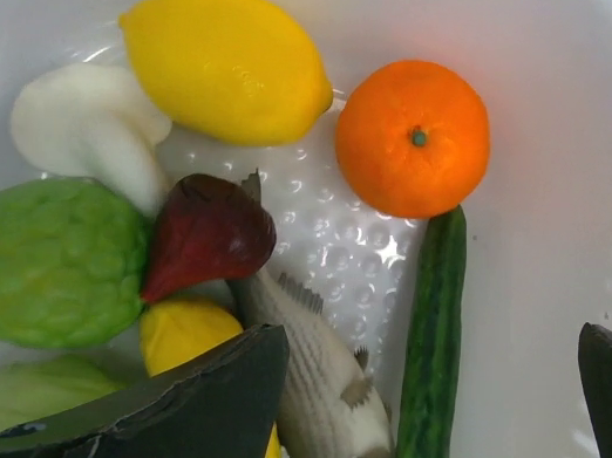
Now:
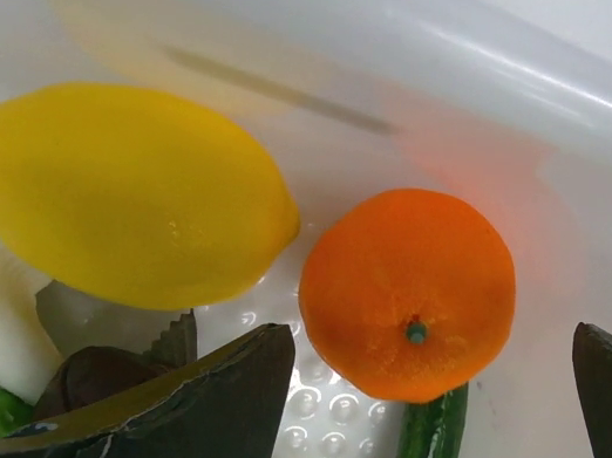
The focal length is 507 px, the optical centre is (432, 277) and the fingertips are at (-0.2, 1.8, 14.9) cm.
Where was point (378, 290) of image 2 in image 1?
[392, 110]
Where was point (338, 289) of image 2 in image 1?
[362, 122]
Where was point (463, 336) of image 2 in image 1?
[452, 139]
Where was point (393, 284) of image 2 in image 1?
[402, 104]
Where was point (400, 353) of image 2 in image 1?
[409, 153]
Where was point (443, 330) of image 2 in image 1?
[437, 135]
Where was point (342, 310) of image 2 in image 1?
[366, 131]
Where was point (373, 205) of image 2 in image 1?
[384, 69]
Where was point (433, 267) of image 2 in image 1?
[427, 95]
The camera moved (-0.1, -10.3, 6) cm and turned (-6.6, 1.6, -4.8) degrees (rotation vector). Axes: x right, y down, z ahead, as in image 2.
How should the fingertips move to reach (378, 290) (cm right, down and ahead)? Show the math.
Same point in image 1: (392, 110)
Lens distortion: small
With the camera's turn undone = (392, 110) rotated by (6.6, -1.6, 4.8) degrees = (393, 38)
Shift in y = 38 - 290 = -252 px
Pixels from centre = 38 - 277 = -239 px
Depth = (focal length * move down - pixels from centre * move ahead) / shift = (507 * (-10.3) - (-239) * 6) / (-252) = (-5222.1 - (-1434)) / (-252) = -3788.1 / (-252) = 15.0 cm
Right of the camera = (x - centre x) * depth / focal length = (378 - 432) * 15.0 / 507 = -1.6 cm
Down from the camera = (y - centre y) * depth / focal length = (290 - 277) * 15.0 / 507 = 0.4 cm
Offset = (right, down, depth) - fingertips = (-1.6, 0.4, 15.0) - (-0.2, 1.8, 14.9) = (-1.4, -1.4, 0.1) cm
Would closing now pinch that exact spot? maybe
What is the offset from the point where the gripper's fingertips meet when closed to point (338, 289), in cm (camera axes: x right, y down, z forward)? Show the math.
Same point in image 1: (362, 122)
Lens distortion: small
With the camera's turn undone = (362, 122) rotated by (6.6, -1.6, 4.8) degrees = (360, 48)
Shift in y = 48 - 289 = -241 px
Pixels from centre = 48 - 277 = -229 px
Depth = (focal length * move down - pixels from centre * move ahead) / shift = (507 * (-10.3) - (-229) * 6) / (-241) = (-5222.1 - (-1374)) / (-241) = -3848.1 / (-241) = 16.0 cm
Right of the camera = (x - centre x) * depth / focal length = (338 - 432) * 16.0 / 507 = -3.0 cm
Down from the camera = (y - centre y) * depth / focal length = (289 - 277) * 16.0 / 507 = 0.4 cm
Offset = (right, down, depth) - fingertips = (-3.0, 0.4, 16.0) - (-0.2, 1.8, 14.9) = (-2.8, -1.4, 1.1) cm
Would closing now pinch that exact spot? no
